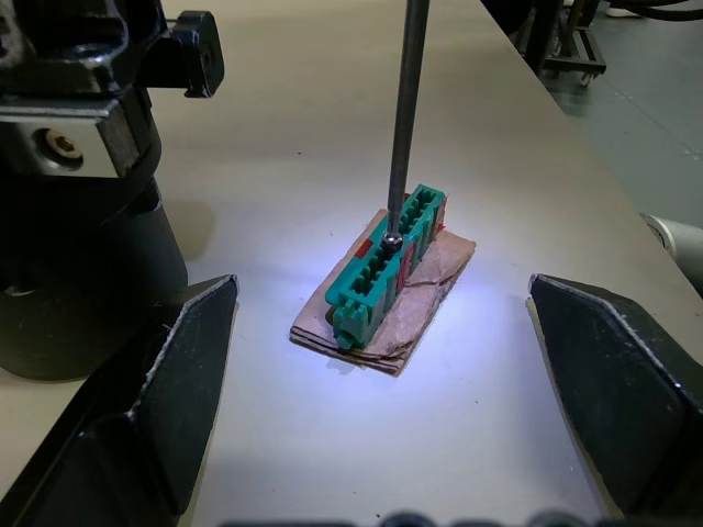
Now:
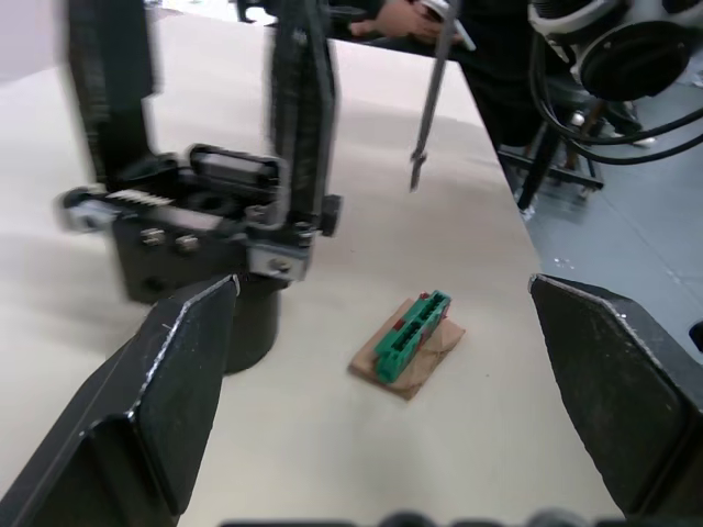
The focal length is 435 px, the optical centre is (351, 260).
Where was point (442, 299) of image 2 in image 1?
[431, 197]
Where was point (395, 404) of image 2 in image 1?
[373, 382]
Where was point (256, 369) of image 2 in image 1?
hidden
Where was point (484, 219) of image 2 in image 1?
[482, 86]
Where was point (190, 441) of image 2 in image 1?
on the gripper
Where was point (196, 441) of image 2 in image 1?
on the gripper
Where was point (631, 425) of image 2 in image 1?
on the gripper
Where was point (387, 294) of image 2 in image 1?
[349, 207]
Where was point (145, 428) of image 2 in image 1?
on the gripper
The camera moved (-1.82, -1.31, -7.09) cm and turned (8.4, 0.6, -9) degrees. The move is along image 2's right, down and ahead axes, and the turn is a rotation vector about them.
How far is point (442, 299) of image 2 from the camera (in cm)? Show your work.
In image 1: (431, 197)
Lens distortion: small
Without the rotation = (431, 197) rotated by (-8.4, -0.6, 9) degrees = (429, 274)
Disparity in y = 274 − 299 = -25 px
Pixels from centre = 274 − 260 = 14 px
Depth = (focal length × move down − pixels from centre × move ahead) / disparity = (435 × (-1.31) − 14 × (-7.09)) / (-25) = (-569.85 − (-99.26)) / (-25) = -470.59 / (-25) = 18.8 cm
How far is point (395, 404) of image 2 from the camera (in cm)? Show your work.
In image 1: (373, 382)
Lens distortion: small
Without the rotation = (373, 382) rotated by (-8.4, -0.6, 9) degrees = (344, 456)
Disparity in y = 456 − 404 = 52 px
Pixels from centre = 456 − 260 = 196 px
Depth = (focal length × move down − pixels from centre × move ahead) / disparity = (435 × (-1.31) − 196 × (-7.09)) / 52 = (-569.85 − (-1389.64)) / 52 = 819.79 / 52 = 15.8 cm
